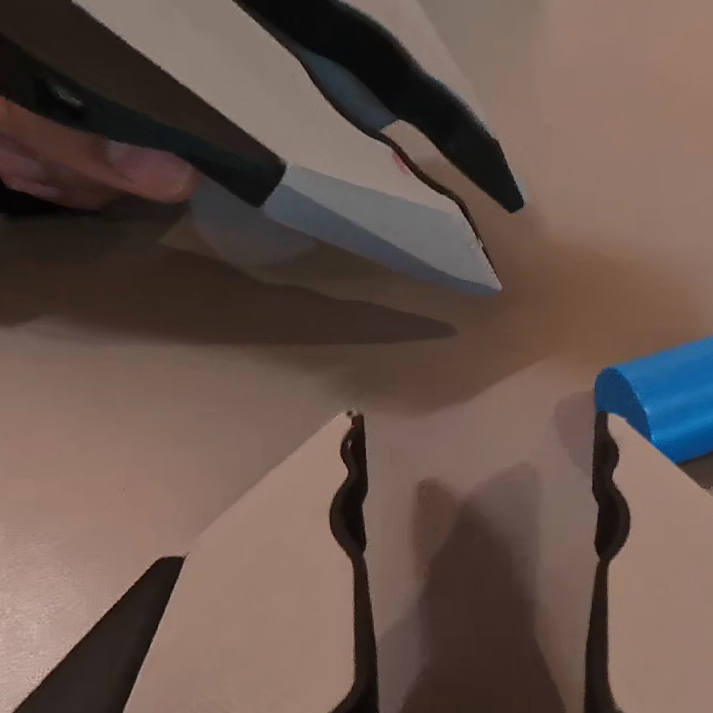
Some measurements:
From where this photo was taken, how far away is the spot at pixel x=227, y=0, in metres? Just the number.
Answer:
0.150
In this picture, how far from the camera is the spot at pixel x=565, y=701, in metres? Just the number.
Answer:
0.136
Estimate the camera's range to the spot at pixel x=104, y=357. Report lengths in metres. Just the number.
Answer:
0.204
camera to the spot at pixel x=620, y=248 distance pls
Report lengths in metres. Just the number.
Answer:
0.214
Is the spot at pixel x=566, y=9 further back in the scene than the spot at pixel x=543, y=428?
Answer:
yes
How far apart, point to point, are the spot at pixel x=543, y=428 and the spot at pixel x=566, y=9, in metres? Just the number.
Answer:
0.194
Where along the depth axis is the spot at pixel x=657, y=664, counting from the camera, in metres? Just the number.
Answer:
0.066
